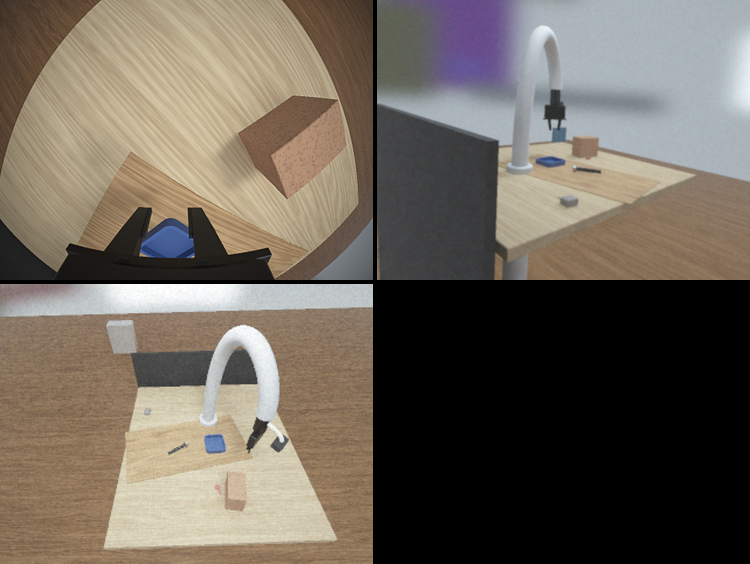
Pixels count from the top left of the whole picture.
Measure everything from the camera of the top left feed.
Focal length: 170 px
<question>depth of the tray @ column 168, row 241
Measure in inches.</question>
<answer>about 10.0 inches</answer>
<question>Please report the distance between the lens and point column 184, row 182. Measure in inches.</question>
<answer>about 9.1 inches</answer>
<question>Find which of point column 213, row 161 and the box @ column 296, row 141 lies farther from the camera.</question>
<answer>point column 213, row 161</answer>
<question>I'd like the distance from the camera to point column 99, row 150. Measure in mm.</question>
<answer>about 211 millimeters</answer>
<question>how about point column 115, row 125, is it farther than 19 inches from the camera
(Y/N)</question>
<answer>N</answer>
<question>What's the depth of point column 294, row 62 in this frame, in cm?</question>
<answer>about 19.3 centimeters</answer>
